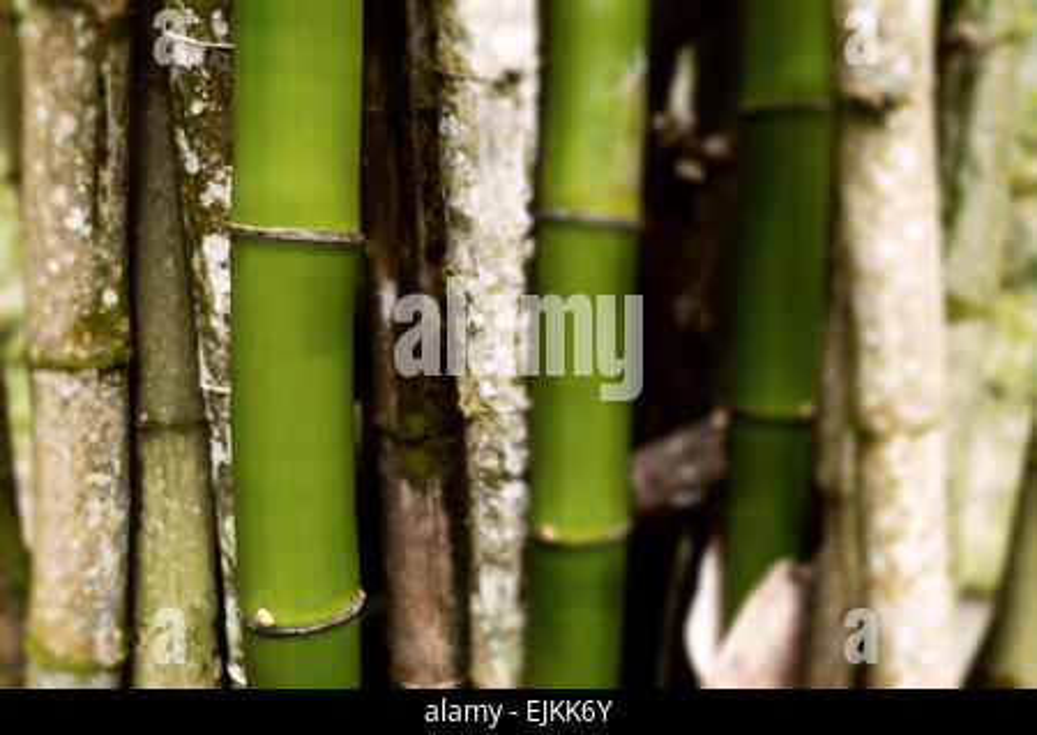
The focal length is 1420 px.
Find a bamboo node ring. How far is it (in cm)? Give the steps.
Pixel: (298, 236)
Opposite edges: (229, 229), (365, 240)
Apparent span = √((365 - 229)² + (240 - 229)²) = 136 px
Actual span ≈ 9.0 cm
Distance = focal length × actual span / apparent span = 1420 × 9.0 / 136 = 94.0 cm
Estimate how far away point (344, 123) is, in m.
0.94
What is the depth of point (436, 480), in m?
1.06
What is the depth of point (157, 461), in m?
1.06
